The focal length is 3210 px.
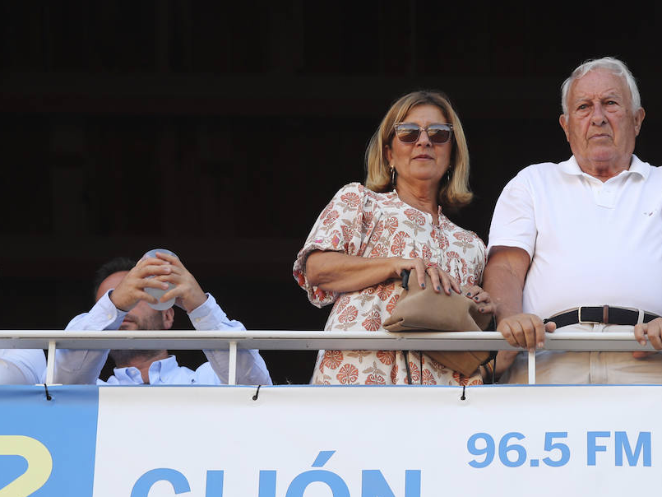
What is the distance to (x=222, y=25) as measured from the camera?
2173 centimetres

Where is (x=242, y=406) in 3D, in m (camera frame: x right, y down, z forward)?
(-0.29, 0.52, 10.55)

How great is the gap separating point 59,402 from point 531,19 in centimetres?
1148

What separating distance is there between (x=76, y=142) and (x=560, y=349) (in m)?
11.9

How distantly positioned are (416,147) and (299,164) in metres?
10.5

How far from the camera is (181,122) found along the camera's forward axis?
2222cm

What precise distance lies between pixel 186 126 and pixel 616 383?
1163 centimetres

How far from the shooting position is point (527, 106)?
2186 cm

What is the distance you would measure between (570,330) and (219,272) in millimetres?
11974

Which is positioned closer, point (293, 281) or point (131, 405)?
point (131, 405)

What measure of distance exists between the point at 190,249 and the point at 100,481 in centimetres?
1231

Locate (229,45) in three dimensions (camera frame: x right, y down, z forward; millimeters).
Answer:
(-690, -1373, 21776)

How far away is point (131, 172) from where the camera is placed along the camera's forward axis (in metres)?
22.6

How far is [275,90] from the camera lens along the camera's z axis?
21.8 meters

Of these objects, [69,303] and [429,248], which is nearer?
[429,248]

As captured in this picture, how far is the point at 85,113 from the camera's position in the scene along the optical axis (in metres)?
21.9

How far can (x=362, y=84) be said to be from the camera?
71.7ft

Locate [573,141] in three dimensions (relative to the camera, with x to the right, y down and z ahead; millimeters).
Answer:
(907, -398, 12002)

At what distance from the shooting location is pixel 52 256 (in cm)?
2239

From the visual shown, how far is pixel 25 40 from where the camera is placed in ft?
71.0

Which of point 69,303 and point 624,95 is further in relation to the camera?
point 69,303
